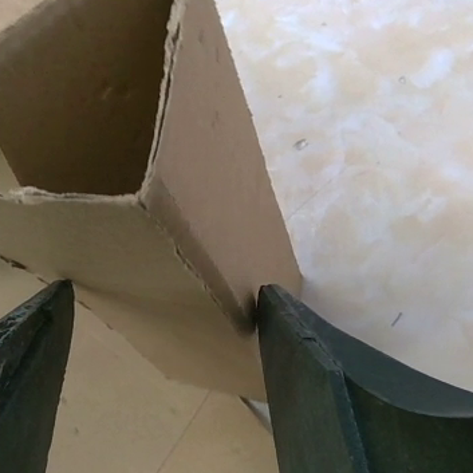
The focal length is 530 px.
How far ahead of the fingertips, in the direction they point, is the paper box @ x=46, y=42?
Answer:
0.006 m along the approach axis.
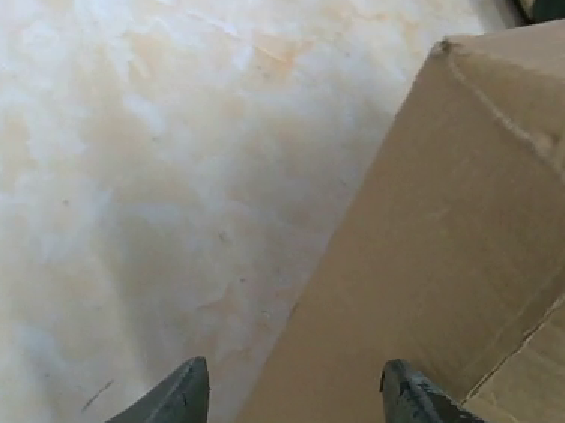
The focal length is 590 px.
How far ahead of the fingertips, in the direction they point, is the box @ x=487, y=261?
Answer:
0.011 m along the approach axis.
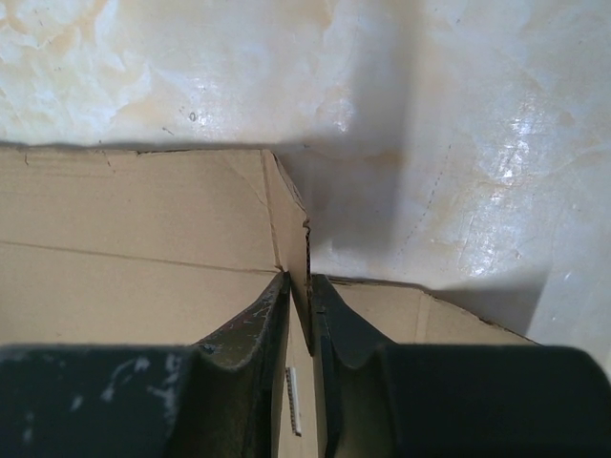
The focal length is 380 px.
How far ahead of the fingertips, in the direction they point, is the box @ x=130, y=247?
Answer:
0.040 m along the approach axis.
